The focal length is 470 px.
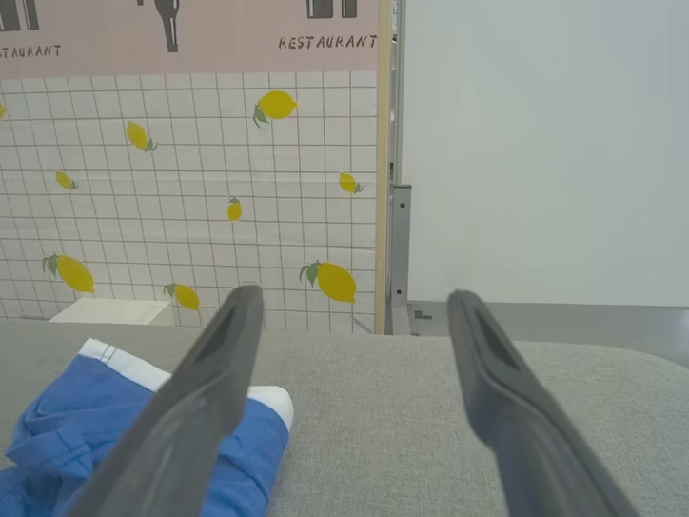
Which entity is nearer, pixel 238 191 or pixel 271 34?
pixel 271 34

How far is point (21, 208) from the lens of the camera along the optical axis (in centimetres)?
100.8

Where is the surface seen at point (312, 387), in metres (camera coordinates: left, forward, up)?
(0.027, 0.389, -0.107)

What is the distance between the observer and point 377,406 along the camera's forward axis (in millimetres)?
365

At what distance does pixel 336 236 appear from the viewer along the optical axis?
3.138 ft

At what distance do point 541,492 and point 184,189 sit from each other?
97.3 centimetres

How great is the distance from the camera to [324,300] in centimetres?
101.1

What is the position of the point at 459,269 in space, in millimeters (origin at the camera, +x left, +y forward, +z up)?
(-273, 1133, -27)

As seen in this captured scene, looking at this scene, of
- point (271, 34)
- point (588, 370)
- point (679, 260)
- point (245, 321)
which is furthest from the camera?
point (679, 260)

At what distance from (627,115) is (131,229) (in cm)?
107.0

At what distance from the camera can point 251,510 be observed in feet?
0.792

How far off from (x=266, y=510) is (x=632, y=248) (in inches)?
42.52

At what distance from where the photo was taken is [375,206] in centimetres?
92.6

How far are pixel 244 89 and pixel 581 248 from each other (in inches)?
32.17

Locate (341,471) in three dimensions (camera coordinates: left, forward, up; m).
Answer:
(0.002, 0.301, -0.136)

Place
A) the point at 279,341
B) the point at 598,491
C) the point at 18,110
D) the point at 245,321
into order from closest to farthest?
the point at 598,491, the point at 245,321, the point at 279,341, the point at 18,110

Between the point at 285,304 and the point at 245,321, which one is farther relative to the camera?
the point at 285,304

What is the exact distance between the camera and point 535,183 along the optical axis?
3.424 ft

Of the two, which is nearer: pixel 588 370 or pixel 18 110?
pixel 588 370

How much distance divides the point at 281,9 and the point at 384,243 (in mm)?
469

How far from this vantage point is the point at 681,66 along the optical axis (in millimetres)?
936

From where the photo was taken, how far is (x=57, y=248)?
103.7 cm

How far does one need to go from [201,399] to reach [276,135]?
0.866 metres
